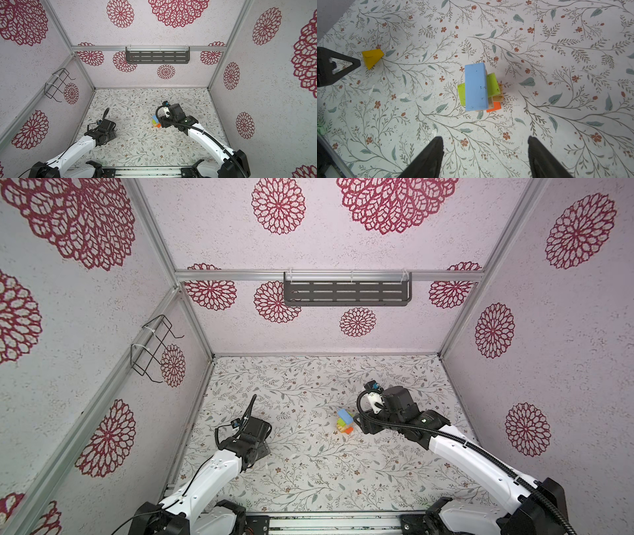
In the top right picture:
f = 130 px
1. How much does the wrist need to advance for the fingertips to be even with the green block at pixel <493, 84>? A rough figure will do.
roughly 9 centimetres
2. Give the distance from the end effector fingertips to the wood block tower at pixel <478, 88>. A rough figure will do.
roughly 8 centimetres
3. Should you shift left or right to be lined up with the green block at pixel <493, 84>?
right
